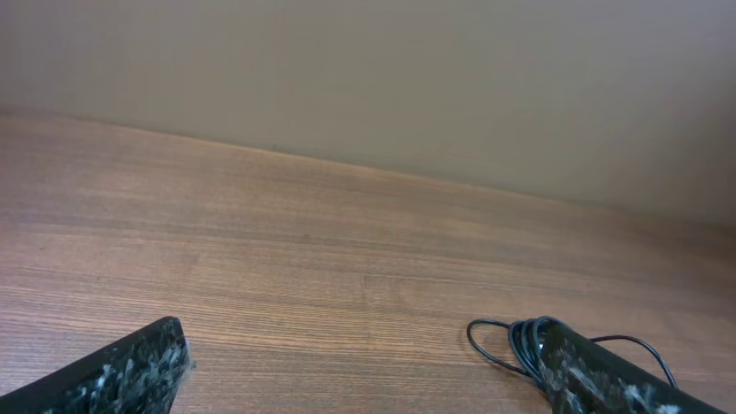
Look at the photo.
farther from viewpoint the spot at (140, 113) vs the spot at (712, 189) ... The spot at (712, 189).
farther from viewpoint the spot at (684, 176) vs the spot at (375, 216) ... The spot at (684, 176).
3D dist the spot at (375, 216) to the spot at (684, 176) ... 65.7 cm.
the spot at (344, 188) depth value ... 54.2 cm.
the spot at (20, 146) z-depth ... 44.6 cm.
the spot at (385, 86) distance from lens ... 58.0 cm.
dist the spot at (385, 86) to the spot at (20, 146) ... 48.1 cm.
